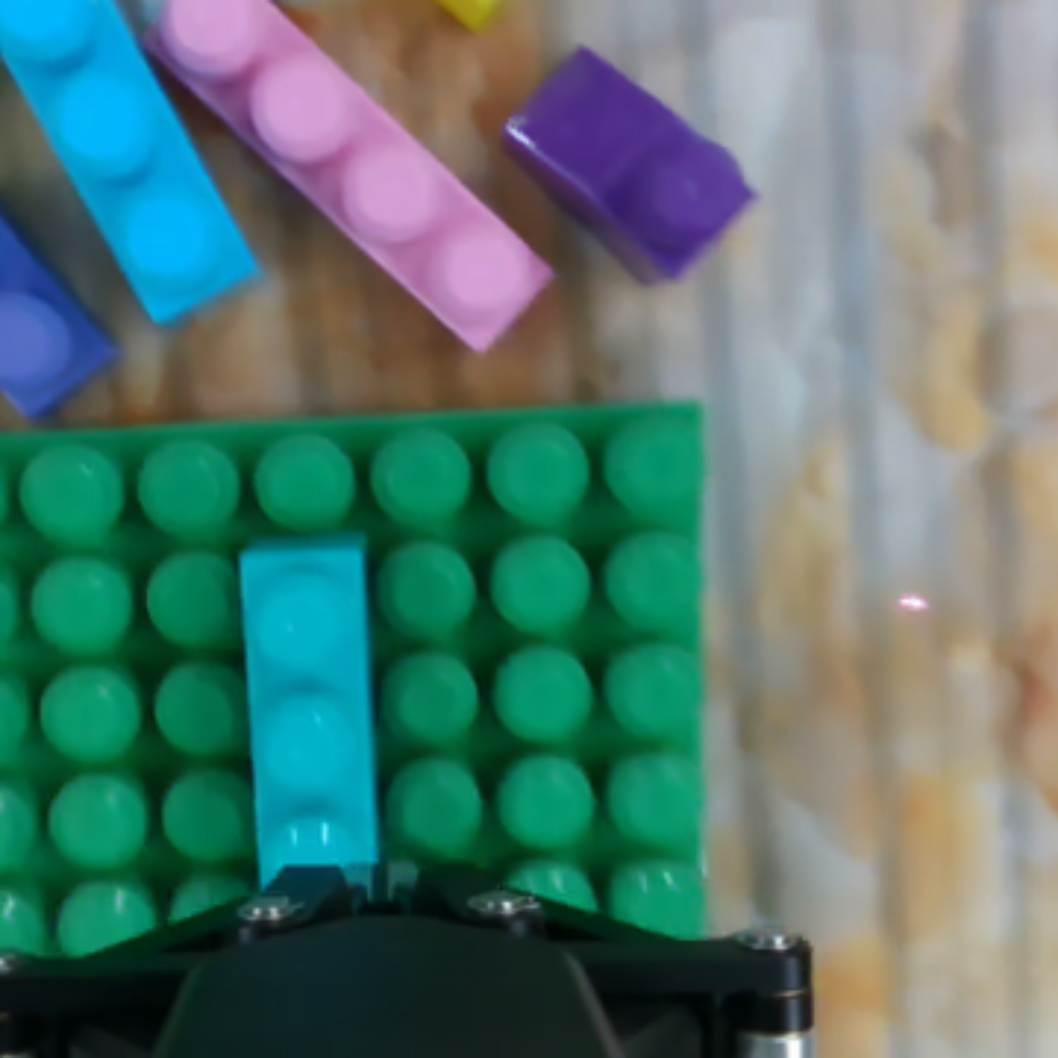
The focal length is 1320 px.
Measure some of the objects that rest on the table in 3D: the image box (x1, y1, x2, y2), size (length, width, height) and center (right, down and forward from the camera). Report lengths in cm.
1. purple toy brick: [503, 47, 755, 282]; [5.8, 3.5, 5.7]; [2.4, -9.7, 36.4] cm

